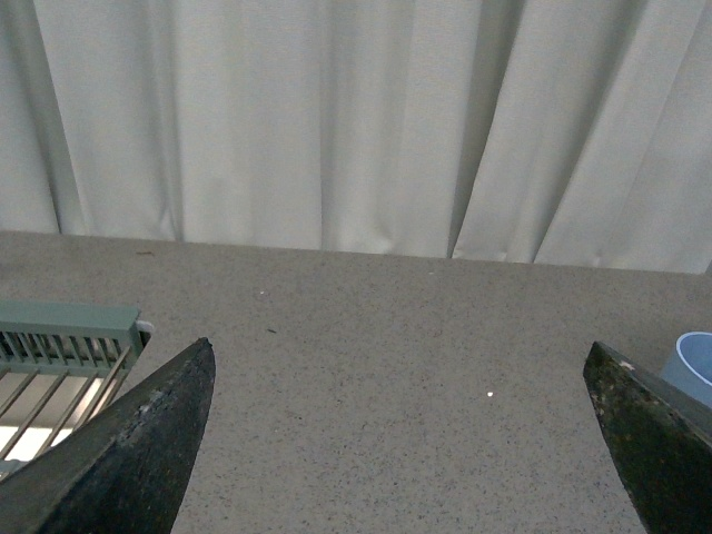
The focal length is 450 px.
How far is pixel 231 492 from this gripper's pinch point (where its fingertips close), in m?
0.311

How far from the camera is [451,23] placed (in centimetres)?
49.5

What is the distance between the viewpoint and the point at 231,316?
1.737 ft

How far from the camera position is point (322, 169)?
1.997ft

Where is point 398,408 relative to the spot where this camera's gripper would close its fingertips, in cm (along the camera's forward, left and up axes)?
(32.8, -3.3, -10.9)

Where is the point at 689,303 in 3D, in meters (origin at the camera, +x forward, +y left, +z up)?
(0.618, -0.469, -0.041)

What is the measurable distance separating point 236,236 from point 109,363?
0.253 meters

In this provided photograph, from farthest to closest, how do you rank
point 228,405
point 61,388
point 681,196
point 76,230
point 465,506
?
point 76,230 > point 681,196 > point 61,388 > point 228,405 > point 465,506

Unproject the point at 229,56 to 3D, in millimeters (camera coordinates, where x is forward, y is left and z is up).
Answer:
(525, 150, 259)

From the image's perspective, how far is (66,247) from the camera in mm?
632

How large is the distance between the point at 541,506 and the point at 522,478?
2.5cm

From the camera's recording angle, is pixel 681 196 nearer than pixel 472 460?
No

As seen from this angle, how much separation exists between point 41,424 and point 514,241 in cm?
63.1

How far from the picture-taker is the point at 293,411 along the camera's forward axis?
0.421 metres

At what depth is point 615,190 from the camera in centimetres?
59.1

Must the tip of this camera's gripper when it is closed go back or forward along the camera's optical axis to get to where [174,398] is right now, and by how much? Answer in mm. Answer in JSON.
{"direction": "back", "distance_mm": 22}

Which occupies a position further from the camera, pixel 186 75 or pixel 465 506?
pixel 186 75

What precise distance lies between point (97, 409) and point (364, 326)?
0.295m

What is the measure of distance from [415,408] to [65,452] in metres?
0.394

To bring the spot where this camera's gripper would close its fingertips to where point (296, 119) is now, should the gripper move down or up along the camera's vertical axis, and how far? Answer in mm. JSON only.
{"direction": "up", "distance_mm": 216}

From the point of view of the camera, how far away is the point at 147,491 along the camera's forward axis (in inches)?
2.90

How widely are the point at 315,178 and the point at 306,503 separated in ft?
1.317

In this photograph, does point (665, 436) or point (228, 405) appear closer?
point (665, 436)

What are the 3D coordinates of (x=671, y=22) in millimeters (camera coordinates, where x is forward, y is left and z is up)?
(482, -346, 275)

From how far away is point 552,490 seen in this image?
0.372 metres

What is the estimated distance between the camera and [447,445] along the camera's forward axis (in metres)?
0.400

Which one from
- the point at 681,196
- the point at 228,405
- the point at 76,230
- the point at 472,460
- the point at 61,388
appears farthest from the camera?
the point at 76,230
